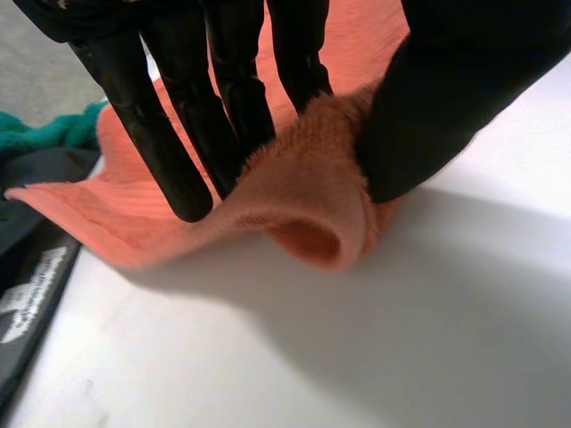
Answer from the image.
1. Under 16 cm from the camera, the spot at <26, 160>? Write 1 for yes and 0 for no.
0
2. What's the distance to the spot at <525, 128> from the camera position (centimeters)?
17.7
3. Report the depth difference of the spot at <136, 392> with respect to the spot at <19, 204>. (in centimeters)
-11.8
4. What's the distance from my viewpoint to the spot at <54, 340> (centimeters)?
19.2
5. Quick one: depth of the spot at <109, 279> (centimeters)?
20.6
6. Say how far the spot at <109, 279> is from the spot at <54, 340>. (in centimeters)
4.1
